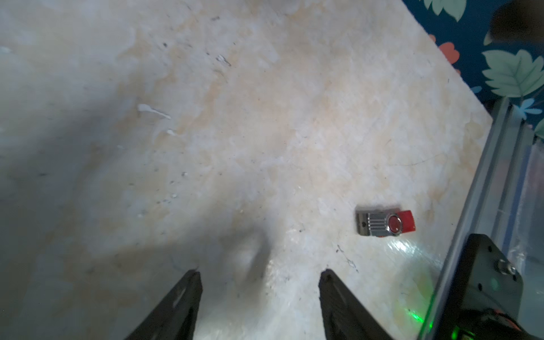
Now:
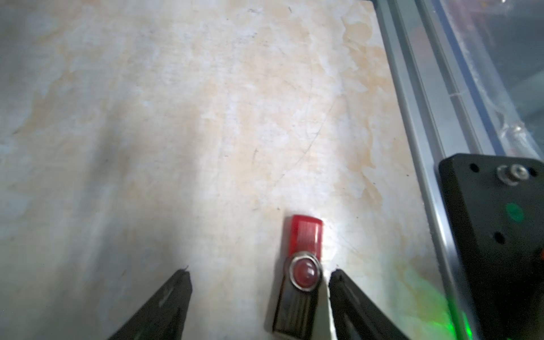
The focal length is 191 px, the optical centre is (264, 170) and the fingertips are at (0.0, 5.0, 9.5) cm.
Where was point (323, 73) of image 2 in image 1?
[444, 133]
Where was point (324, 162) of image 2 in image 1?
[417, 178]
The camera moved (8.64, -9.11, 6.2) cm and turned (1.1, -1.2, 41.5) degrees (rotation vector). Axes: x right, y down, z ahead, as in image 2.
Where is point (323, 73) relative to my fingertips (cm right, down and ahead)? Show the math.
Match in image 1: (444, 133)
Lens distortion: small
Without the rotation = (444, 133) rotated by (-1.1, 1.2, -41.5) degrees = (380, 24)
Disparity in x = 380 - 323 = 57 px
Pixels from centre = 380 - 264 = 116 px
Depth = (focal length * move right - pixels from centre * move ahead) / disparity = (191 * 8.64 - 116 * 6.2) / 57 = (1650.24 - 719.2) / 57 = 931.04 / 57 = 16.3 cm
Right of the camera: about 5.1 cm
Down from the camera: about -7.8 cm
Offset = (right, down, depth) - fingertips = (5.1, -7.8, 16.3) - (0.0, 5.0, 9.5) = (5.1, -12.8, 6.8) cm
Between the fingers? no
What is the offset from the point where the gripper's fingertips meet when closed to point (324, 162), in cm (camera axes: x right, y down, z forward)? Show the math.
Match in image 1: (417, 178)
Lens distortion: small
Without the rotation = (417, 178) rotated by (-1.1, 1.2, -41.5) degrees = (390, 75)
Disparity in y = 75 - 162 = -87 px
Pixels from centre = 75 - 170 = -95 px
Depth = (focal length * move down - pixels from centre * move ahead) / disparity = (191 * (-9.11) - (-95) * 6.2) / (-87) = (-1740.01 - (-589)) / (-87) = -1151.01 / (-87) = 13.2 cm
Right of the camera = (x - centre x) * depth / focal length = (324 - 264) * 13.2 / 191 = 4.1 cm
Down from the camera = (y - centre y) * depth / focal length = (162 - 170) * 13.2 / 191 = -0.6 cm
Offset = (right, down, depth) - fingertips = (4.1, -0.6, 13.2) - (0.0, 5.0, 9.5) = (4.1, -5.6, 3.7) cm
Between the fingers? no
